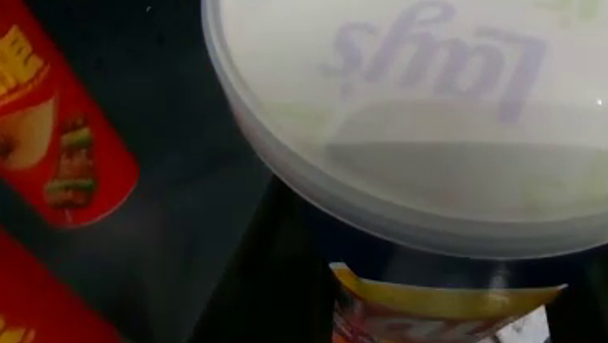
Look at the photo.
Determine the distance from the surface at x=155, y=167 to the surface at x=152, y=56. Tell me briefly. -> The real-world distance between the surface at x=155, y=167 and the surface at x=152, y=56 is approximately 12.3 cm.
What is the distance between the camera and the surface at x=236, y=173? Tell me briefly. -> The camera sees the surface at x=236, y=173 at a depth of 37.0 cm.
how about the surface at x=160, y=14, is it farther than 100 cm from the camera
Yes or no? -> no
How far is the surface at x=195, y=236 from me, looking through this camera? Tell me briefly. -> The estimated depth of the surface at x=195, y=236 from the camera is 34.6 cm.
